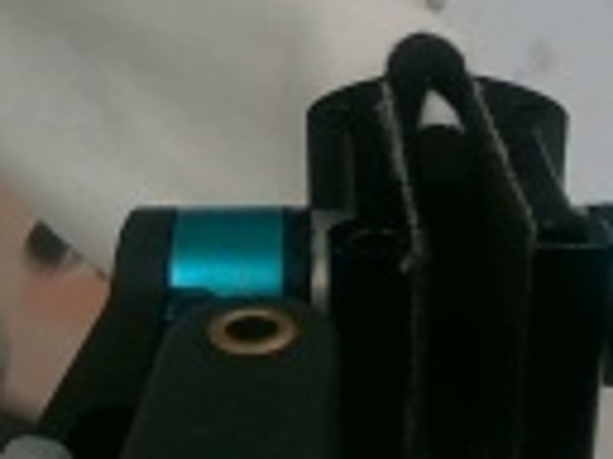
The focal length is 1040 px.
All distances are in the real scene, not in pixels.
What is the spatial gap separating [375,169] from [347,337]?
1.8 centimetres

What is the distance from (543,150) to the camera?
0.093 meters

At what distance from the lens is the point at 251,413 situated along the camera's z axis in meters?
0.065

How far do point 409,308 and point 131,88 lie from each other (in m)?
0.086

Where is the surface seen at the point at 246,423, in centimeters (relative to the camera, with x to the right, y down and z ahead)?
(-0.4, 1.2, 6.4)

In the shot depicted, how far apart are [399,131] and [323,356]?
0.035 m

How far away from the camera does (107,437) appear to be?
0.076 metres

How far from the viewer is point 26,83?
0.531 feet

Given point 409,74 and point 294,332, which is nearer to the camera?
point 294,332

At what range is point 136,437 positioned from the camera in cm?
6.3

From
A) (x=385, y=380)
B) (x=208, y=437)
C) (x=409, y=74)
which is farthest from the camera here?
(x=409, y=74)

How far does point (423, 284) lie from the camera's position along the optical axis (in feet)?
0.279

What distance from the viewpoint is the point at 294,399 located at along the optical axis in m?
0.066

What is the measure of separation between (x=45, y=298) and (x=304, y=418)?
146mm

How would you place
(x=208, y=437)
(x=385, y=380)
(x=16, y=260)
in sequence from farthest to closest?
(x=16, y=260)
(x=385, y=380)
(x=208, y=437)

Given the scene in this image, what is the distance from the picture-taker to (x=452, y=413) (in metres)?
0.096

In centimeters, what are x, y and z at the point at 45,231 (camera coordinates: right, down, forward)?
(-5.3, 0.0, 21.3)

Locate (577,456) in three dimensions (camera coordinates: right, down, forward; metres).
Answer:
(0.022, 0.018, 0.085)

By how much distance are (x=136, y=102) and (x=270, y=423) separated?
3.95 inches

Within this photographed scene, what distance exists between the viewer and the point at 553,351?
8.2 cm

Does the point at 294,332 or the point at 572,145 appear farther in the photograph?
the point at 572,145

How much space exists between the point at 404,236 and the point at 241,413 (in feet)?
0.080
